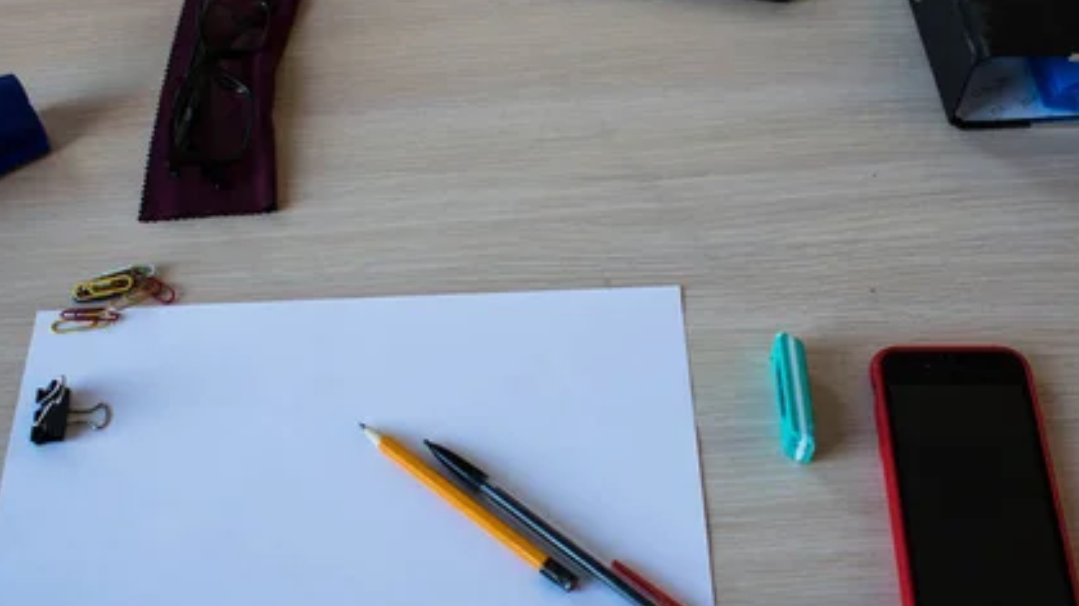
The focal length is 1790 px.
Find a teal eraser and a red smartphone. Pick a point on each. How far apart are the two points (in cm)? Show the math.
Teal eraser: at (792, 396), depth: about 76.3 cm
Red smartphone: at (974, 509), depth: about 73.6 cm
Gap across the image: about 8.4 cm
Depth gap = 76.3 - 73.6 = 2.7 cm
Straight-line distance = sqrt(gap across the image^2 + depth gap^2) = sqrt(8.4^2 + 2.7^2) = 8.8 cm
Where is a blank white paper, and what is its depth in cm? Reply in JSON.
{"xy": [342, 550], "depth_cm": 74.4}
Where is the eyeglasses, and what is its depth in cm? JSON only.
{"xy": [219, 83], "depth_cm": 88.9}
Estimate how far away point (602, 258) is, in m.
0.824
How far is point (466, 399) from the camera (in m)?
0.783
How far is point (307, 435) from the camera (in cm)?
77.5
